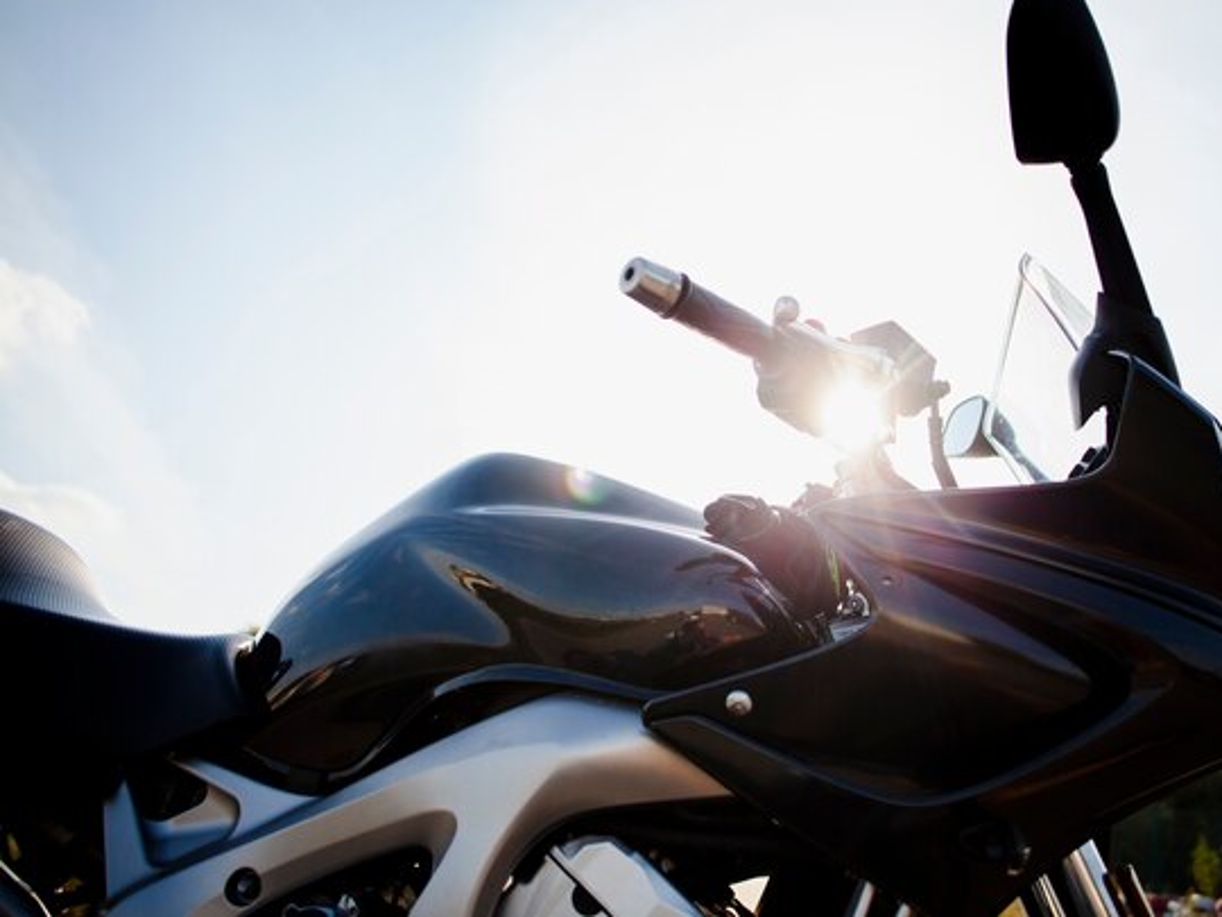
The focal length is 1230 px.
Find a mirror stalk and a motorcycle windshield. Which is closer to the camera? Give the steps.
Mirror stalk: pixel (1112, 304), depth: about 94.3 cm
Motorcycle windshield: pixel (1039, 381), depth: about 110.9 cm
Compare the depths: 94.3 < 110.9
Closer: mirror stalk
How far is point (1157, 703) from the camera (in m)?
0.797
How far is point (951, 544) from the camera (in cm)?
86.8
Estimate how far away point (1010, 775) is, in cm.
81.4
